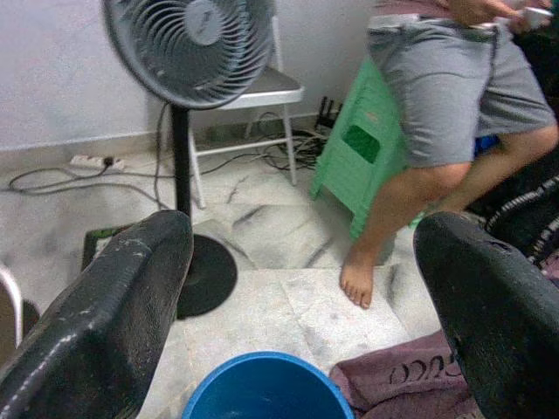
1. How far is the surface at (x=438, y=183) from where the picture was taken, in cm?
Roughly 80.9 cm
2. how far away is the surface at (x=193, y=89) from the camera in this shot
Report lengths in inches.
Roughly 22.0 in
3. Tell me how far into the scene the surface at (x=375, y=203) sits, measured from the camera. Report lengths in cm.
Roughly 96.1 cm
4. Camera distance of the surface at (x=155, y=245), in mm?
Roughly 73 mm
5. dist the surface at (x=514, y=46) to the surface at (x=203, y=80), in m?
Roughly 0.885 m
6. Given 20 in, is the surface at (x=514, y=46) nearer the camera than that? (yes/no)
No
